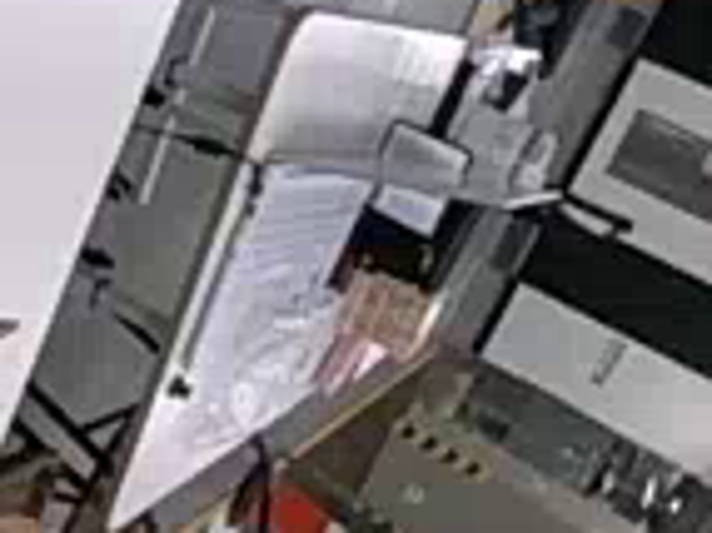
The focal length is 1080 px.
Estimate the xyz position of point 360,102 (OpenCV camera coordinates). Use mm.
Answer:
(1, -185, 1254)

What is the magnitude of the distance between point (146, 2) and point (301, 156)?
0.626 m

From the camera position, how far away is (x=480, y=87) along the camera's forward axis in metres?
1.522

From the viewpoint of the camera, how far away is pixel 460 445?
8563 millimetres

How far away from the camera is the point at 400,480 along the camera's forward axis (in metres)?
8.372

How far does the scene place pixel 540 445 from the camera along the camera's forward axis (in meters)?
10.213

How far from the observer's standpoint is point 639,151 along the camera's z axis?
9.813 m

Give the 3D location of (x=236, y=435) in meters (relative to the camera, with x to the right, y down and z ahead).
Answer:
(-0.160, 0.224, 1.401)

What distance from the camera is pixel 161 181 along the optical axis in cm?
267.0

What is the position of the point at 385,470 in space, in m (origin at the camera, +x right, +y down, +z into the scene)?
(0.212, 1.599, 8.400)

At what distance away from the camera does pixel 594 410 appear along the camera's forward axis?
1014.7 centimetres

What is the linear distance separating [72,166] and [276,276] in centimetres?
71.0

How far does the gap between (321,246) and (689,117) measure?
8.892 metres

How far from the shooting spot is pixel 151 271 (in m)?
2.847

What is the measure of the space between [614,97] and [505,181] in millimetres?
8718

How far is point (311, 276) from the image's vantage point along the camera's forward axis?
4.359 ft

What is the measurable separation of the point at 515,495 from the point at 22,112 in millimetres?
8016
